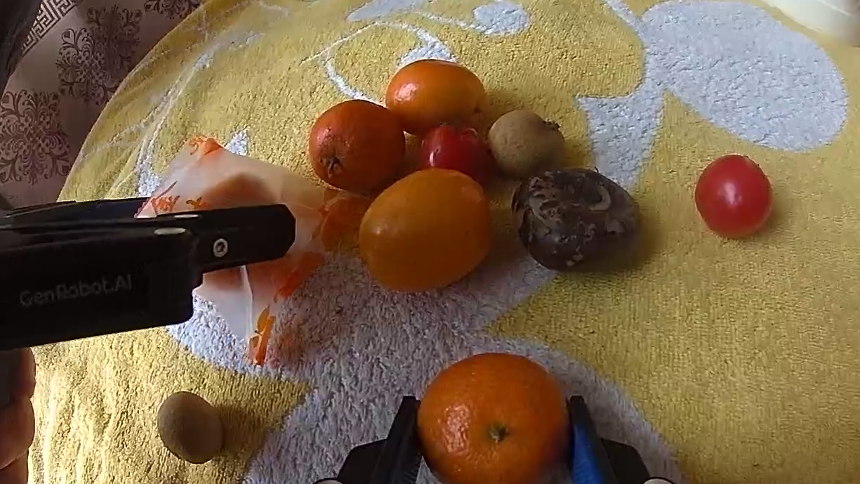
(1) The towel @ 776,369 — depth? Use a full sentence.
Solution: The z-distance from the camera to the towel @ 776,369 is 123 mm.
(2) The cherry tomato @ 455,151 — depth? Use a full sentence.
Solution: The z-distance from the camera to the cherry tomato @ 455,151 is 151 mm.
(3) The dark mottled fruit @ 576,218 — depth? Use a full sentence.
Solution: The z-distance from the camera to the dark mottled fruit @ 576,218 is 128 mm.
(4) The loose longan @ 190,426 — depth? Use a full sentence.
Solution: The z-distance from the camera to the loose longan @ 190,426 is 120 mm.
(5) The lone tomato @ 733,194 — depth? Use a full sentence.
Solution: The z-distance from the camera to the lone tomato @ 733,194 is 129 mm.
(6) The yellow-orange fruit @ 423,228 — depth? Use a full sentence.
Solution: The z-distance from the camera to the yellow-orange fruit @ 423,228 is 127 mm.
